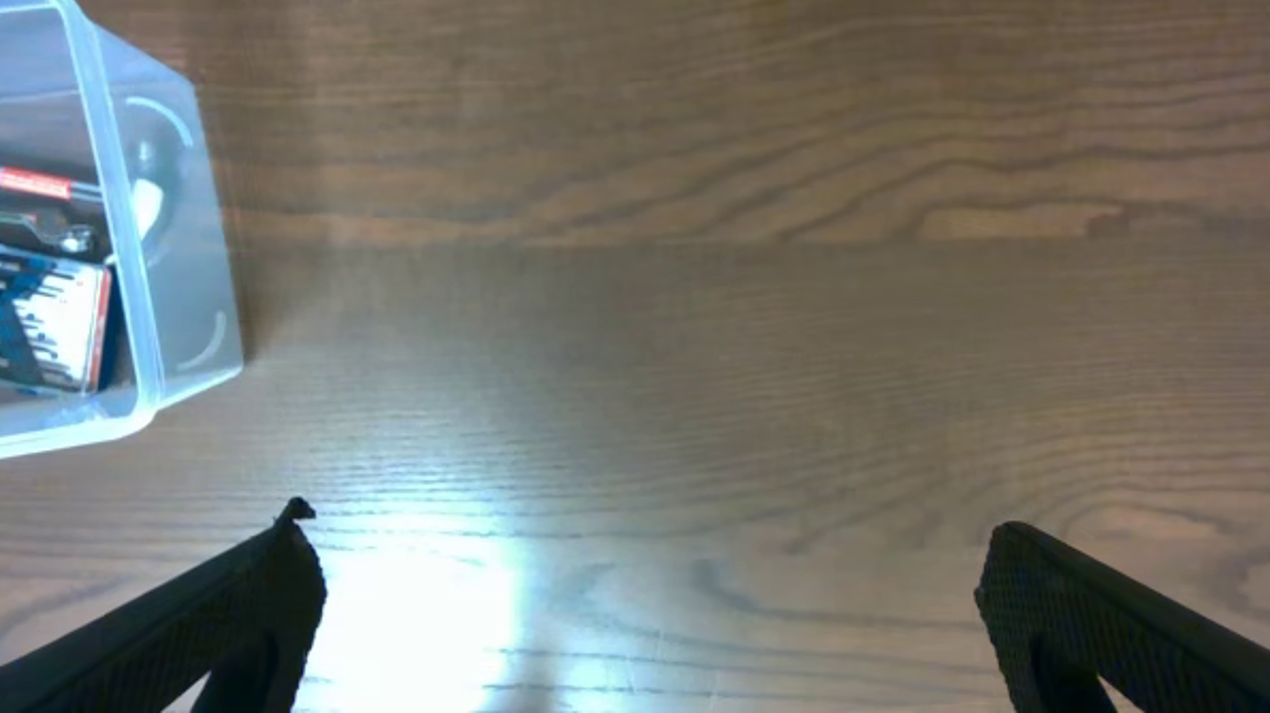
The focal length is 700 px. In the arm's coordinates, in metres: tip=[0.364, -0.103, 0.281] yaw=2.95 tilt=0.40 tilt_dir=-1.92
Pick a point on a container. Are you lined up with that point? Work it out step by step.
Container: pixel (60, 122)
Going straight down, the gripper lands at: (613, 369)
Error right in the picture ≈ -0.291 m
Error up in the picture ≈ 0.131 m
Picture right, in the arm's axes = (cos(yaw), sin(yaw)) = (cos(2.95), sin(2.95)) = (-0.982, 0.190)
Picture up, in the arm's axes = (-sin(yaw), cos(yaw)) = (-0.190, -0.982)
Move = error right · picture right + error up · picture up = -0.291 · (-0.982, 0.190) + 0.131 · (-0.190, -0.982) = (0.261, -0.184) m
Goal = tip + move = (0.364, -0.103) + (0.261, -0.184) = (0.625, -0.287) m
Length of the move = √(0.261² + (-0.184)²) = 0.319 m
Lined up (within 0.02 m)? 0.319 ≥ 0.02, so no
